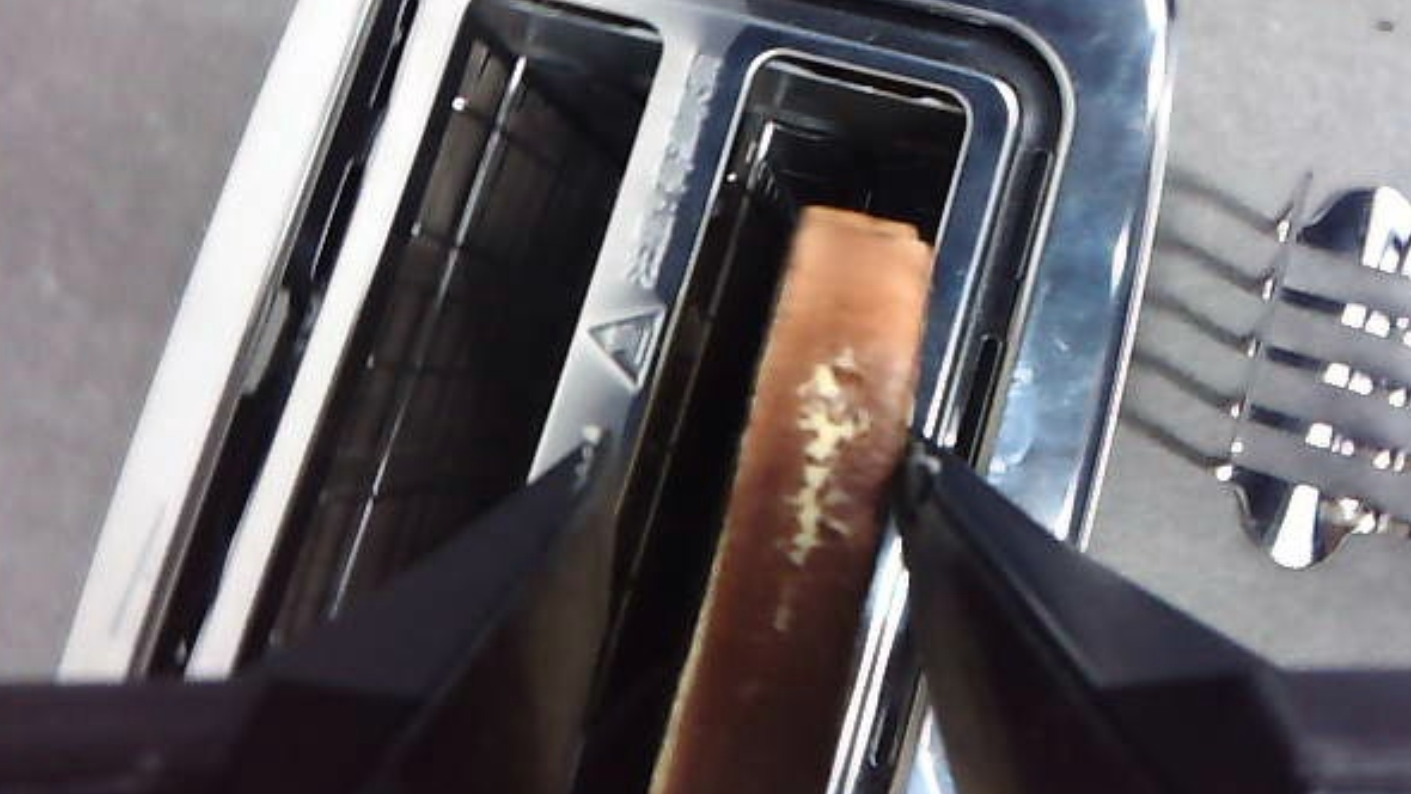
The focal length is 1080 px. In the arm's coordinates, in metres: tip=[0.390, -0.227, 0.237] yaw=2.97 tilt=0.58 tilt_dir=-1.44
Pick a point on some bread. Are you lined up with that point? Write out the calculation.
Bread: at (811, 465)
Going straight down, the gripper lands at: (756, 467)
Gap right in the picture ~ 0.008 m
Gap up in the picture ~ 0.000 m
Picture right, in the arm's axes = (cos(yaw), sin(yaw)) = (cos(2.97), sin(2.97)) = (-0.985, 0.171)
Picture up, in the arm's axes = (-sin(yaw), cos(yaw)) = (-0.171, -0.985)
Move = gap right * picture right + gap up * picture up = 0.008 * (-0.985, 0.171) + 0.000 * (-0.171, -0.985) = (-0.008, 0.001) m
Goal = tip + move = (0.390, -0.227) + (-0.008, 0.001) = (0.382, -0.226) m
Distance to move = sqrt((-0.008)**2 + 0.001**2) = 0.008 m
Lined up (within 0.02 m)? 0.008 < 0.02, so yes
